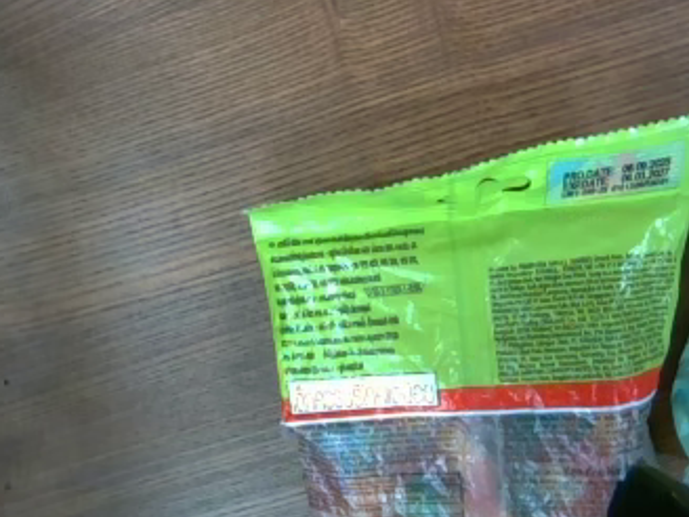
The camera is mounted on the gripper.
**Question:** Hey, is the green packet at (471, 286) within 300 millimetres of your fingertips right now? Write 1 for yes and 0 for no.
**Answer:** 1

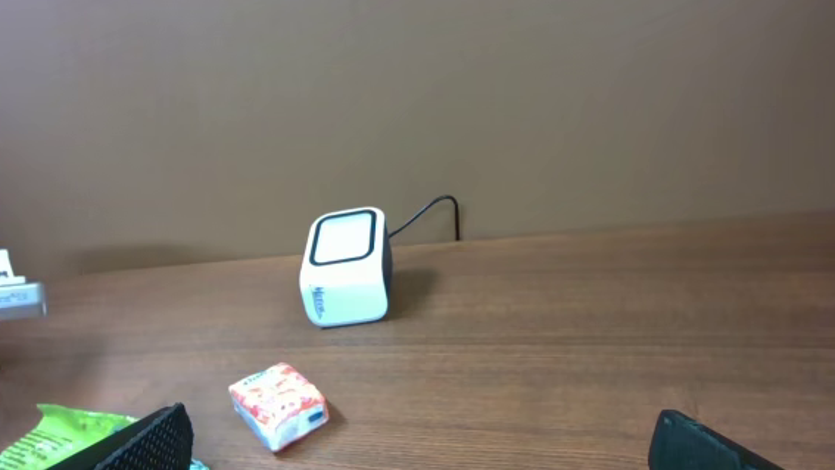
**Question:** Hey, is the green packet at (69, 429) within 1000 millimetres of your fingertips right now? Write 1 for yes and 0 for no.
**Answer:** 1

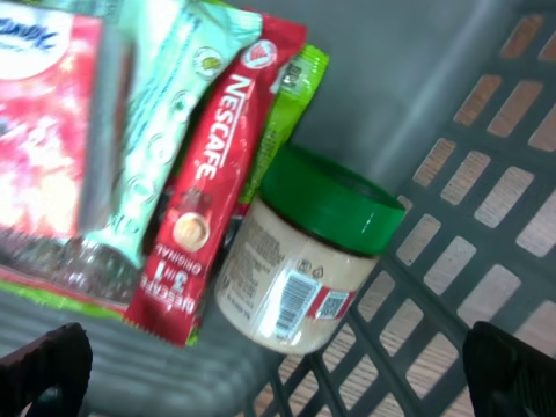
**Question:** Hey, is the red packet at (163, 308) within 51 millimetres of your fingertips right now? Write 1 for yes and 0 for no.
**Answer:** 0

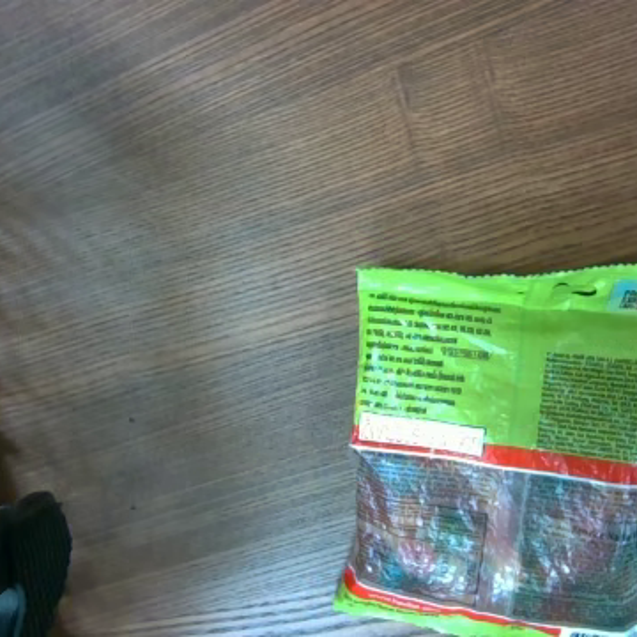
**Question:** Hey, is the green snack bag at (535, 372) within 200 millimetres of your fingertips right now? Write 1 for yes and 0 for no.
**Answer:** 1

